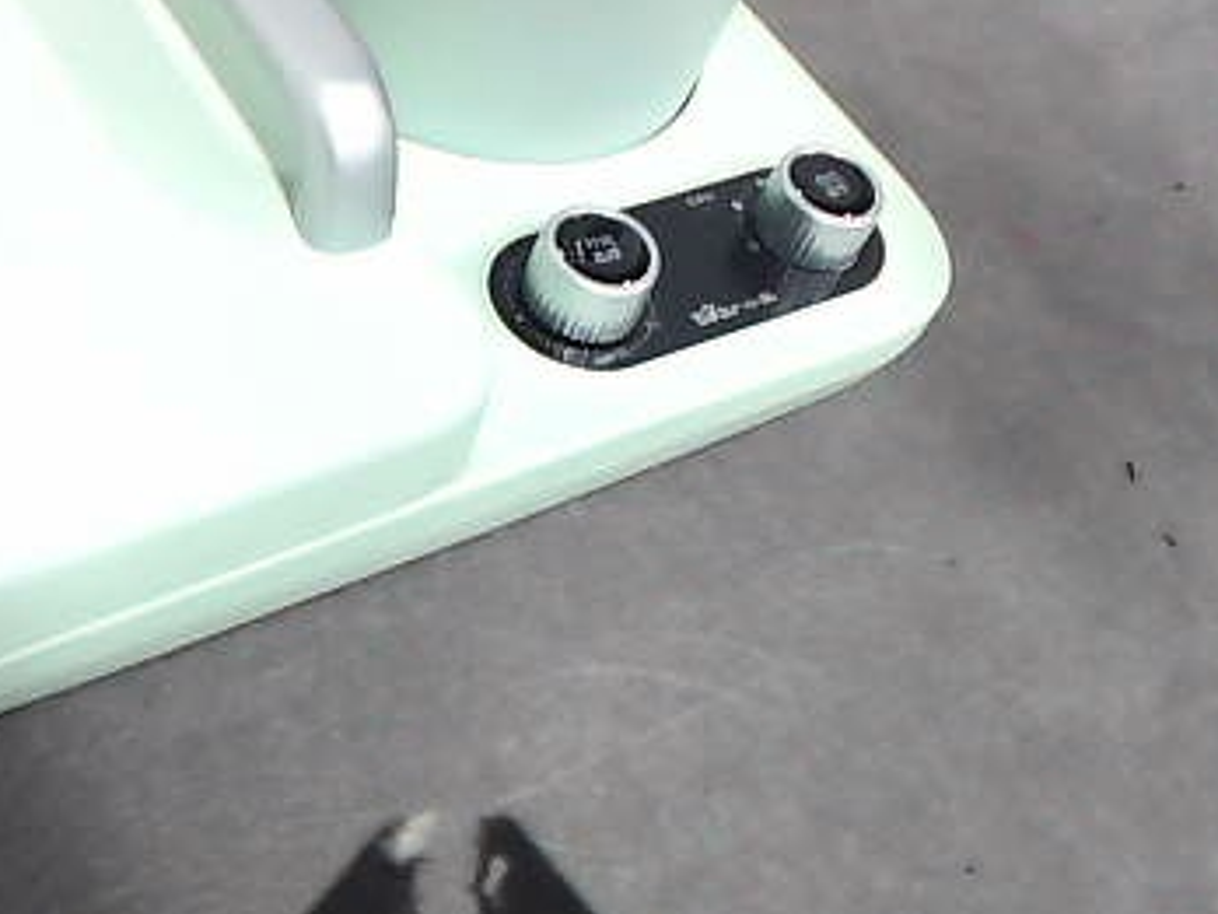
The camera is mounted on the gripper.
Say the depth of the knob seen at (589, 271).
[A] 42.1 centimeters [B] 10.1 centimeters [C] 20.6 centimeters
[A]
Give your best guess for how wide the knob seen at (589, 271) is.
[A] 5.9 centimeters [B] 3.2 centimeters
[B]
